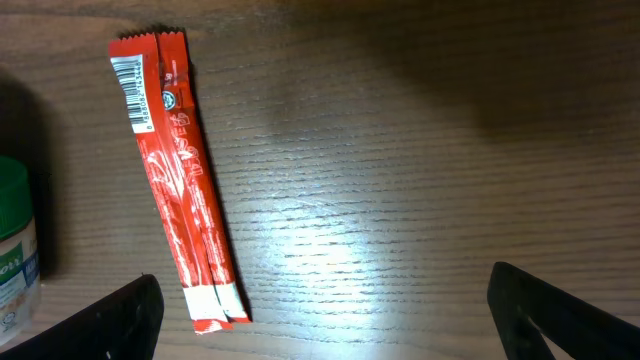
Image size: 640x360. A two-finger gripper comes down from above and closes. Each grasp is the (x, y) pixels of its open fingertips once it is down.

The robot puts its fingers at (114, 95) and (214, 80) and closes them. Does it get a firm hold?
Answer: No

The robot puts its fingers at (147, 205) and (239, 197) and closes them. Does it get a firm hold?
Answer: Yes

